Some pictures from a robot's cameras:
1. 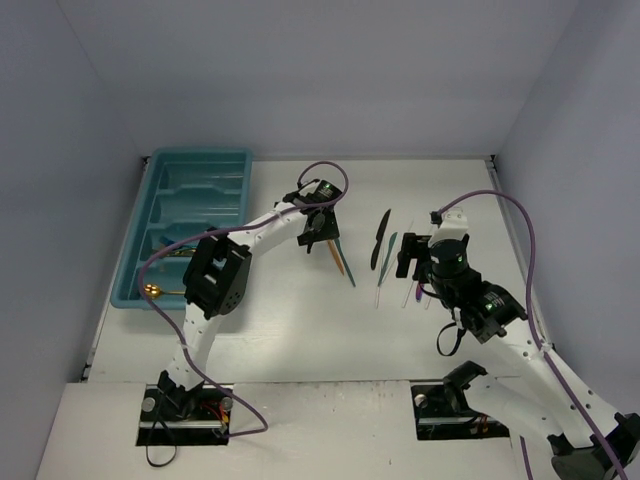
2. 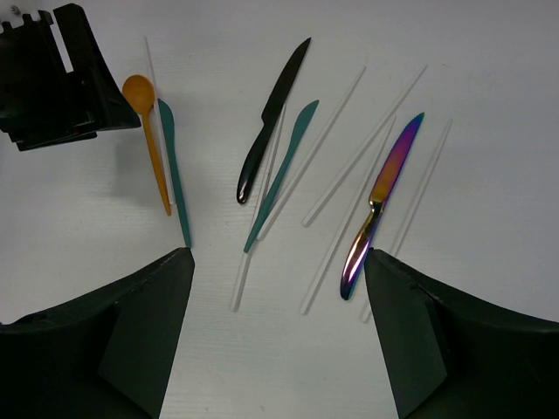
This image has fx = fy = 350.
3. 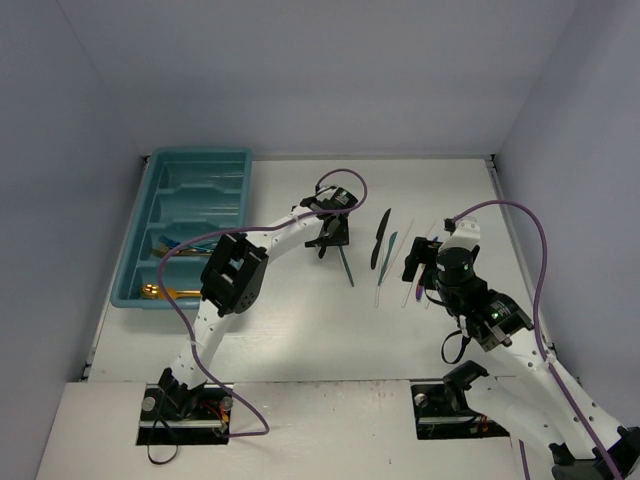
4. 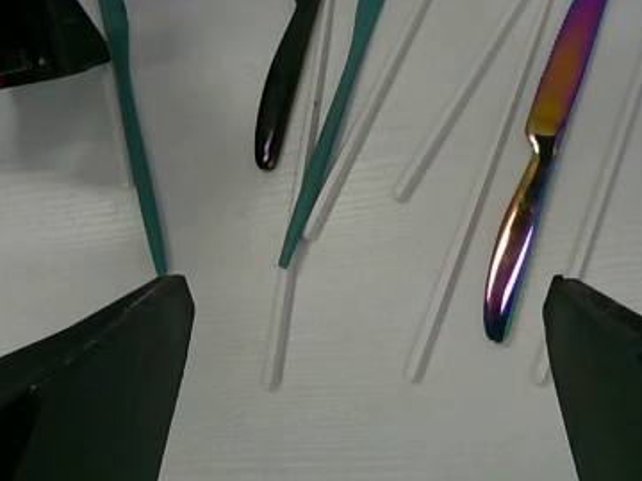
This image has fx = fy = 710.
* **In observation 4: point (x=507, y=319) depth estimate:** 32.3 cm
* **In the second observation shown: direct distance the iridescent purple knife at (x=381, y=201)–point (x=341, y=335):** 13.7 cm
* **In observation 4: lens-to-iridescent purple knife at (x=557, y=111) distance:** 33.2 cm
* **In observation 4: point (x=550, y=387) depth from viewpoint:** 31.7 cm
